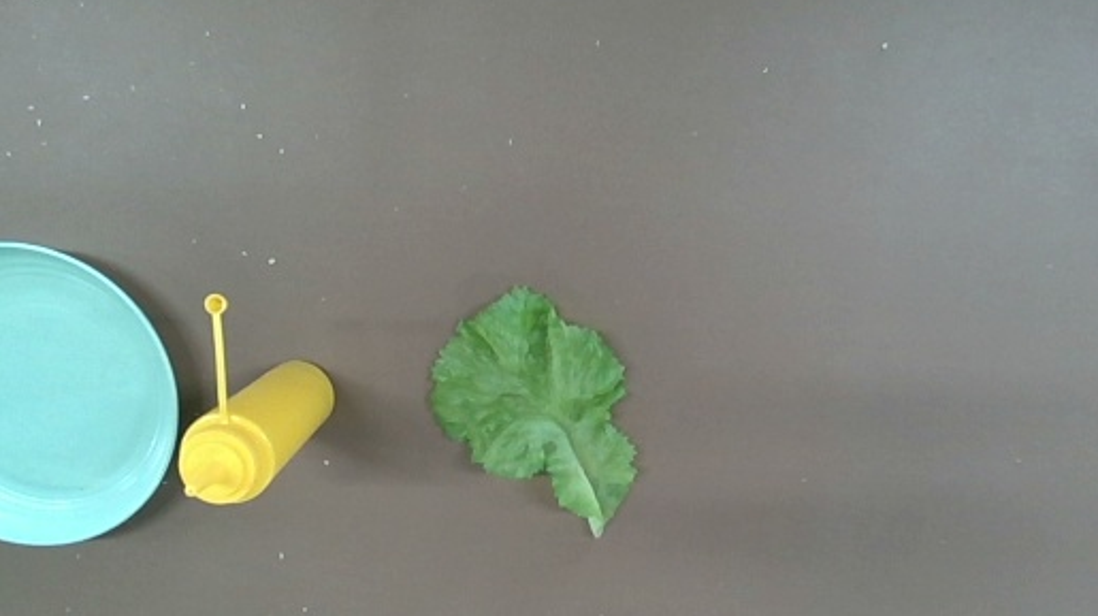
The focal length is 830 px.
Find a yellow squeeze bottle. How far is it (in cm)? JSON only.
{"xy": [237, 446], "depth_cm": 39.8}
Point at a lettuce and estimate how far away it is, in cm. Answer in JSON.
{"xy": [525, 382], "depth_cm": 53.3}
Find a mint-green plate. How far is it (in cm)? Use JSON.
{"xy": [20, 380], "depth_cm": 54.0}
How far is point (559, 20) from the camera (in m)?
0.49
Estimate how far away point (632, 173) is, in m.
0.51
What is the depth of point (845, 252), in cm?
52.1
